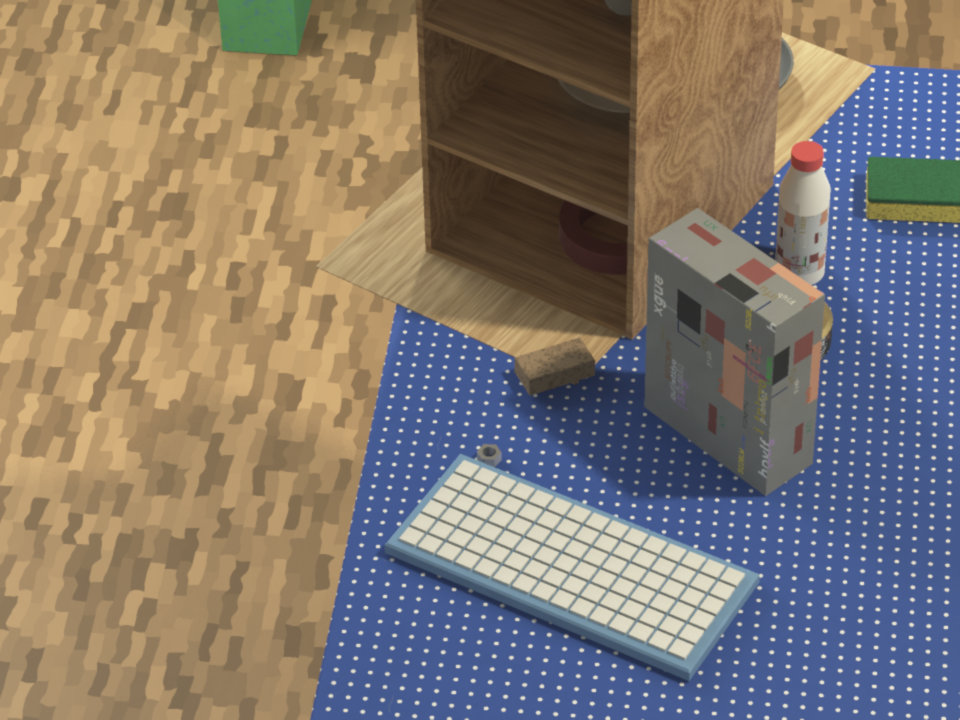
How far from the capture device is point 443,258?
3.16 metres

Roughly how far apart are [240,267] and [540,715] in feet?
6.29

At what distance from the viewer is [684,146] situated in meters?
3.00

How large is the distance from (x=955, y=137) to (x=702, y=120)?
37.7 cm

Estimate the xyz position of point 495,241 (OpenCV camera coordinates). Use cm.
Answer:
(1.5, -11.4, 316.3)

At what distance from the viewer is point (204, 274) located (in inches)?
179.39

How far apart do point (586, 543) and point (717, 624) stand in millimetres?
145

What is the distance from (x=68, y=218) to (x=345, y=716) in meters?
2.03

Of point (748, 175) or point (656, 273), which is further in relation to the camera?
point (748, 175)

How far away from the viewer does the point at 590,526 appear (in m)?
2.87

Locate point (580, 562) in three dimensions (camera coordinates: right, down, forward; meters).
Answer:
(0.087, 0.175, 2.840)

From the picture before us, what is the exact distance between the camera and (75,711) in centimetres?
397.9

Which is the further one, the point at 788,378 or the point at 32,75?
the point at 32,75

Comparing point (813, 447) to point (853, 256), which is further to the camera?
point (853, 256)

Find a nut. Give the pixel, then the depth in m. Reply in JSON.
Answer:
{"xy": [489, 451], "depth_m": 2.959}

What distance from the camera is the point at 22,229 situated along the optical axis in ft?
15.20

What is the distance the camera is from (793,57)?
10.893 feet

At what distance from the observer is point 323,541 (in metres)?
4.18
